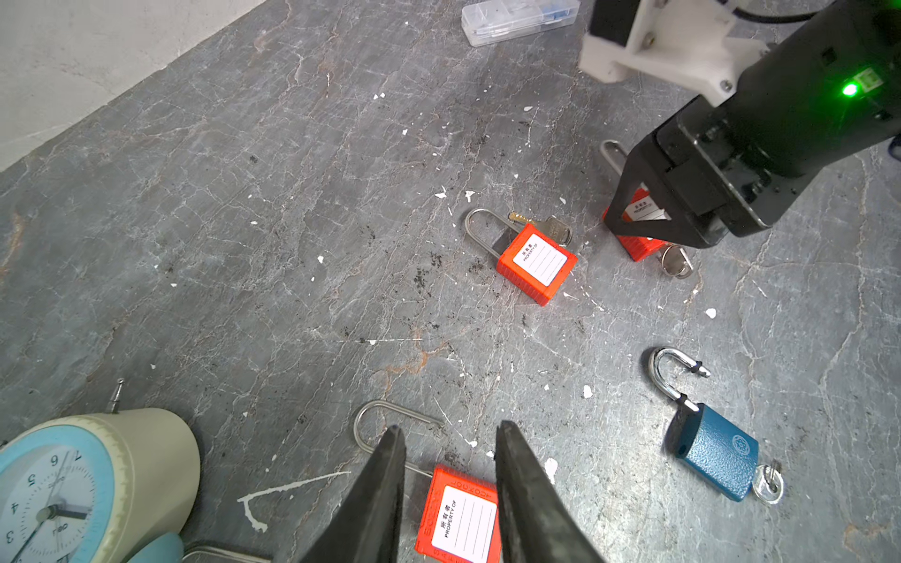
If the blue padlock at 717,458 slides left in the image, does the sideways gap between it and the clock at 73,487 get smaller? yes
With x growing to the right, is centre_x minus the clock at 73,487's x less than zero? no
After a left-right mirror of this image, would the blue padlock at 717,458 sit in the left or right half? left
